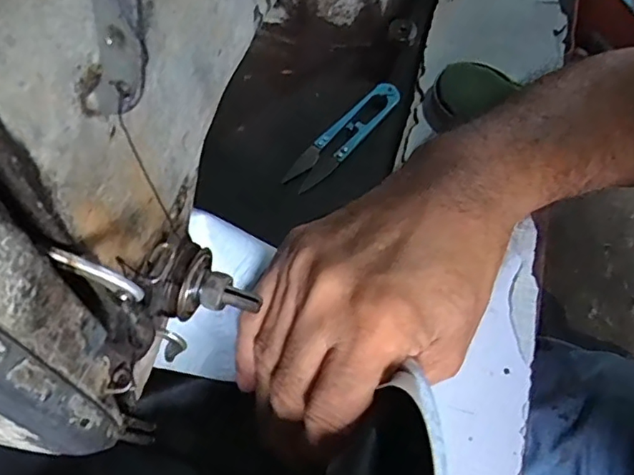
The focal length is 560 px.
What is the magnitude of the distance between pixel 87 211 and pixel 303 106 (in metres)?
0.28

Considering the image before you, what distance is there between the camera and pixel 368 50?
0.40 metres

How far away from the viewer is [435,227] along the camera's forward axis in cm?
22.9

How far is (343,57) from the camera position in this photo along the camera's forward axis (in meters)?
0.40

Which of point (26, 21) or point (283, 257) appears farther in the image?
point (283, 257)

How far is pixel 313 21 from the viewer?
0.38m

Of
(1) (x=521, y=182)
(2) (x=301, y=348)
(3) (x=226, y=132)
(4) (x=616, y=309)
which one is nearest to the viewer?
(2) (x=301, y=348)

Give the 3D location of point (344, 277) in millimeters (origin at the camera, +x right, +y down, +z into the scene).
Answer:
(10, 15, 211)

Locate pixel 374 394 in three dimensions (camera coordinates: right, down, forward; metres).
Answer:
(0.021, 0.058, 0.209)

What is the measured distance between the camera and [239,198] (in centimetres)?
35.0

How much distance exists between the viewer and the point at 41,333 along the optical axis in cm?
10.9

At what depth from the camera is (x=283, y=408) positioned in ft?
0.74

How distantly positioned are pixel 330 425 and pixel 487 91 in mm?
251

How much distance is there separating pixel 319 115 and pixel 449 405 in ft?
0.66

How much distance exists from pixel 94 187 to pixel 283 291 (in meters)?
0.13

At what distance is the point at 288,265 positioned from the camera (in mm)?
234

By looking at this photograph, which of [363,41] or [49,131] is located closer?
[49,131]

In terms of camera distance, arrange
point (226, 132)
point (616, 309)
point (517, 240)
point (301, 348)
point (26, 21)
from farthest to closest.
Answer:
point (616, 309) → point (226, 132) → point (517, 240) → point (301, 348) → point (26, 21)

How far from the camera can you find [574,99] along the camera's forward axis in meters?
0.29

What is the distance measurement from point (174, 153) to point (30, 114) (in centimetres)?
5.7

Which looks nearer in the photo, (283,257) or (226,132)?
(283,257)

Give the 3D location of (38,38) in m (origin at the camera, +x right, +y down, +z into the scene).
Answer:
(-0.043, -0.031, 0.087)

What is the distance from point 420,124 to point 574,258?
93.1cm
